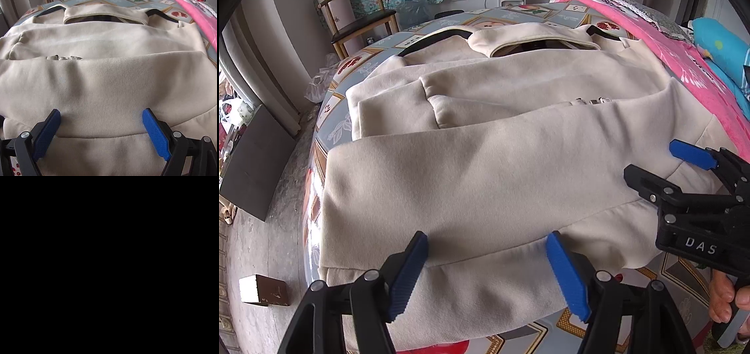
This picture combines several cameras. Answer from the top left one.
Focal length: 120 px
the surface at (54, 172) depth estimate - 3.3 inches
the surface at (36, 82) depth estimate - 4.7 inches
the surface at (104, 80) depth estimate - 4.6 inches
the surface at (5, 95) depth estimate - 4.5 inches
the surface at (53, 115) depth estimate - 4.0 inches
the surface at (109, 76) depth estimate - 4.6 inches
